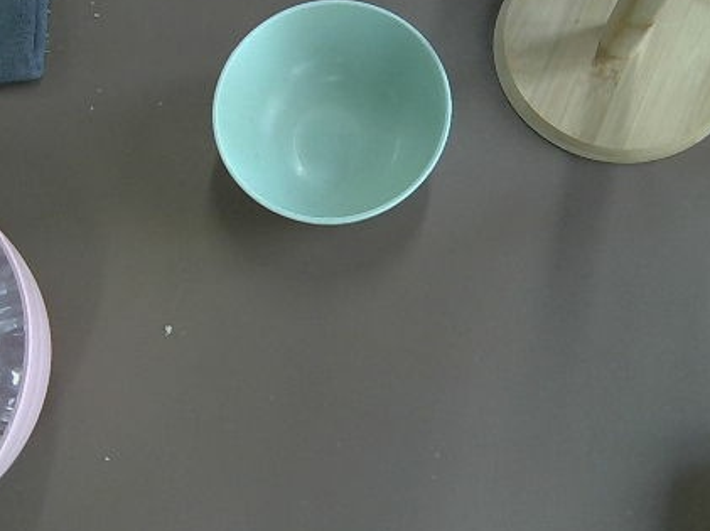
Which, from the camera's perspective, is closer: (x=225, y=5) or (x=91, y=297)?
(x=91, y=297)

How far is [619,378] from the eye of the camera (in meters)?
0.453

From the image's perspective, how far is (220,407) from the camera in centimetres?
46.2

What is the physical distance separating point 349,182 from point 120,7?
0.206 metres

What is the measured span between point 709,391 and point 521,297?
112 mm

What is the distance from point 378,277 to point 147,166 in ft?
0.542

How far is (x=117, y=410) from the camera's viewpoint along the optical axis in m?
0.465

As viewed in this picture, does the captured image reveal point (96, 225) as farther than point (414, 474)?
Yes

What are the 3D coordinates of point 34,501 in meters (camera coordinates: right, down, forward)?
(-0.188, 0.138, 0.457)

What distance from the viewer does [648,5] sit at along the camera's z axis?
413 mm

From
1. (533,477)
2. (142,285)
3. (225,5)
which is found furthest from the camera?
(225,5)

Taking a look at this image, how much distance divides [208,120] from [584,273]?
0.251 meters

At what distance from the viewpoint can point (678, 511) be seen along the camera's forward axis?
0.438 meters

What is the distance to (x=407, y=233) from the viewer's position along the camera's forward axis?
47.5cm

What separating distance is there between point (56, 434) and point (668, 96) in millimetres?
417

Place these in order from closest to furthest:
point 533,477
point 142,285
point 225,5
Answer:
1. point 533,477
2. point 142,285
3. point 225,5

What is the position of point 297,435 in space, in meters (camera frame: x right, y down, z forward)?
(-0.033, 0.098, 0.457)

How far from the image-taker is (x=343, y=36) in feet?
1.502

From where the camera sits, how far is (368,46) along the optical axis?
45.8cm

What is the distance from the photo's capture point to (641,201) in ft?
1.547

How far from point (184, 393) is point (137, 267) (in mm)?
84

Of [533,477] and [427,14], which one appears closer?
[533,477]

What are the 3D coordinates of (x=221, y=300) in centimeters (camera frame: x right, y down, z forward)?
(-8.1, 2.2, 47.4)
